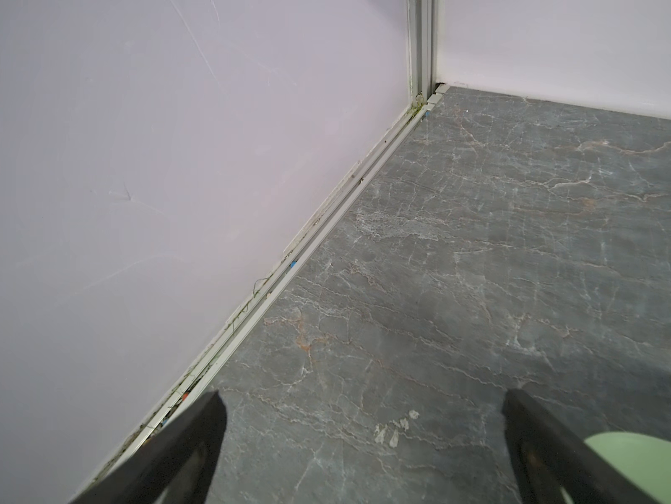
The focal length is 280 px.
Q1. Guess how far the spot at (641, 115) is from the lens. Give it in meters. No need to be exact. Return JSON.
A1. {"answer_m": 0.30}

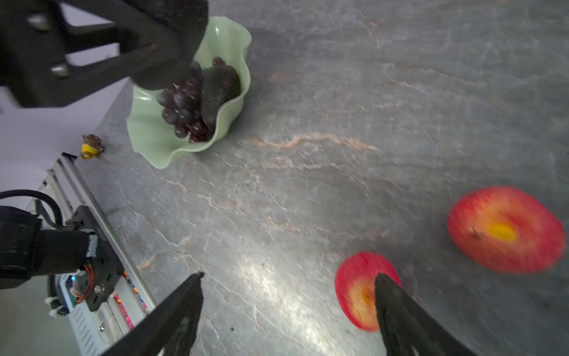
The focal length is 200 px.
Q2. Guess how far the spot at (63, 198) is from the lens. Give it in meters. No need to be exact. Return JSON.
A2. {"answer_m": 0.45}

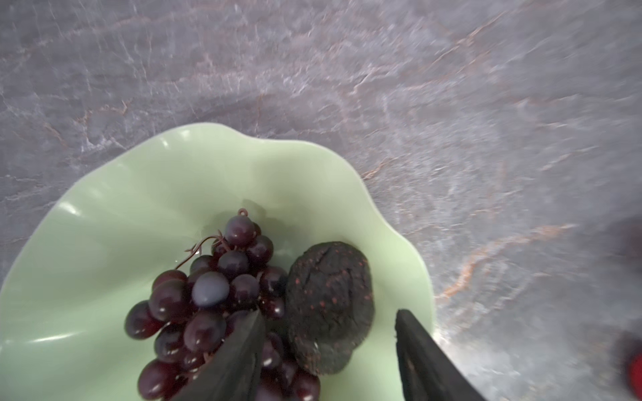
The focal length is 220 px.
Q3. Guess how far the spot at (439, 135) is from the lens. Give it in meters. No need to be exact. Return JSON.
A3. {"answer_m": 0.19}

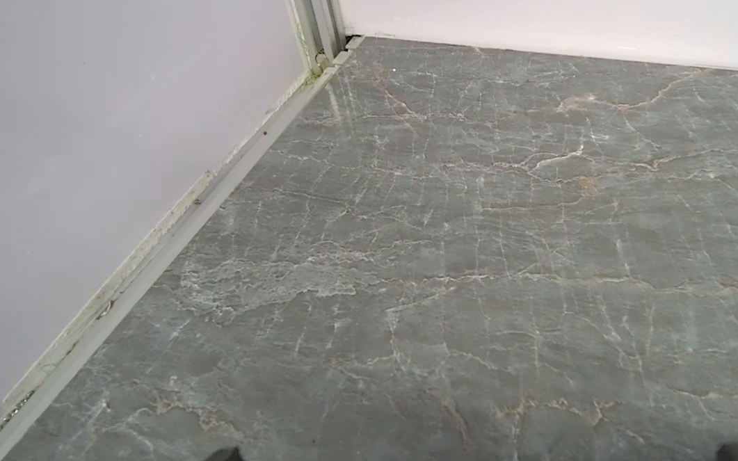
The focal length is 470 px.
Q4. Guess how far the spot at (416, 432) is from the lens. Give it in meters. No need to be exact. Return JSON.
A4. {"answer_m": 0.20}

